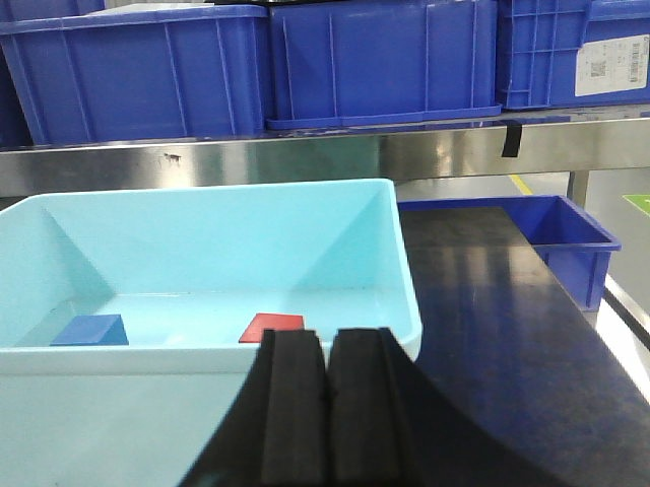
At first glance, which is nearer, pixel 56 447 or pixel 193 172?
pixel 56 447

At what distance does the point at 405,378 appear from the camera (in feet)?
0.308

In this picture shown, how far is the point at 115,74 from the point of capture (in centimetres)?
66.3

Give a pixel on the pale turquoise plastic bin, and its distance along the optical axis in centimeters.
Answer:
(205, 193), 42.6 centimeters

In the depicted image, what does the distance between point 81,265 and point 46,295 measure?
0.038 meters

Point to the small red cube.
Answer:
[271,327]

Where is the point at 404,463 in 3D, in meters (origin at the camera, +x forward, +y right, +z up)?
(0.073, 0.012, -0.034)

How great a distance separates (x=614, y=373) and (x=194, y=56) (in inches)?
22.48

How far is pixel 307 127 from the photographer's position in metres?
0.750

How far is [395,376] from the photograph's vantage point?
0.310ft

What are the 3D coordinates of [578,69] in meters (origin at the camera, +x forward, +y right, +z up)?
(0.718, 0.361, 0.224)

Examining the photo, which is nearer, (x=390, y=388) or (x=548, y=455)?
(x=390, y=388)

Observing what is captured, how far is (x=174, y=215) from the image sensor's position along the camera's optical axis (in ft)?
1.431

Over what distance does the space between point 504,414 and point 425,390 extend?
0.246 meters

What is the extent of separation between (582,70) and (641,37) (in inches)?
3.33

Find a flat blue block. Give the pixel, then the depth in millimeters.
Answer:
[89, 329], 349 millimeters

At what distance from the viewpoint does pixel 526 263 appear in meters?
0.477

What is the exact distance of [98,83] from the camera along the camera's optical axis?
26.33 inches

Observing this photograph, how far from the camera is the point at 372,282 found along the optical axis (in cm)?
45.1
